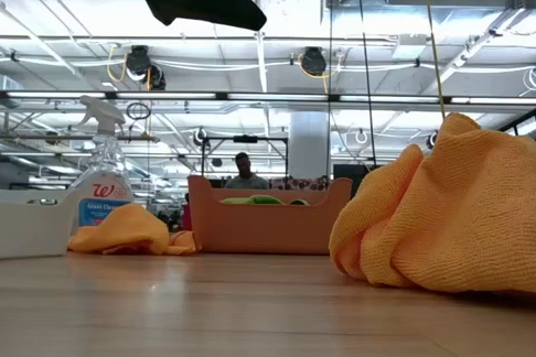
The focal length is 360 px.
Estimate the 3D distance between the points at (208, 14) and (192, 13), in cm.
1.6
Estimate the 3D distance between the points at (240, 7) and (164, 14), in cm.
7.2
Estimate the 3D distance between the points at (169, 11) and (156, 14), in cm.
3.5
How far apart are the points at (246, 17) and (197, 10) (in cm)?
3.5
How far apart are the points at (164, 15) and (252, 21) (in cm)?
8.2
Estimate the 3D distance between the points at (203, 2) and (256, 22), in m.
0.040
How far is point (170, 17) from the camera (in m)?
0.291
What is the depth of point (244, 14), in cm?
24.8
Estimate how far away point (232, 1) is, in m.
0.249
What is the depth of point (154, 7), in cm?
27.7
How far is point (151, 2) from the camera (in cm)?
27.2
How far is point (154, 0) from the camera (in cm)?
27.2
